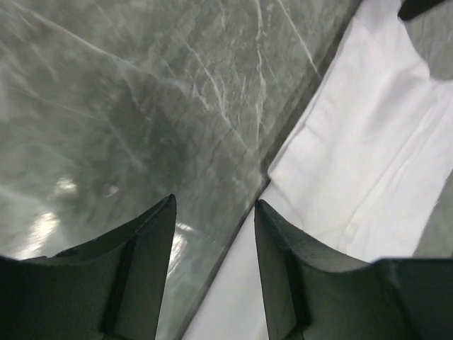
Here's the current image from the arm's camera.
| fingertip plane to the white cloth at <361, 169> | 9.3 centimetres. |
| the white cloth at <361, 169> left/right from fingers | 13.7 centimetres right. |
